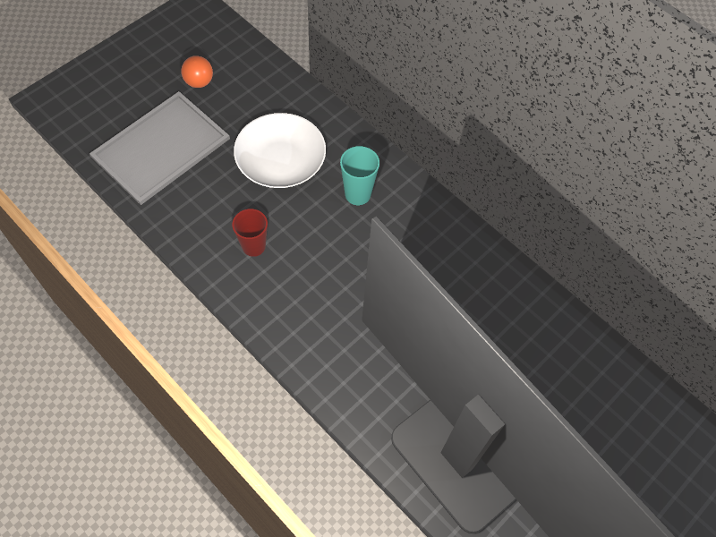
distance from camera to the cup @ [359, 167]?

5.1 ft

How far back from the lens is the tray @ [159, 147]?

5.3 ft

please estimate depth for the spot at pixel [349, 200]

5.1 ft

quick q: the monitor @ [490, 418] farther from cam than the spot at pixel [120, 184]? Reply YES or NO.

NO

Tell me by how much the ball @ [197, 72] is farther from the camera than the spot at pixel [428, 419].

0.9 ft

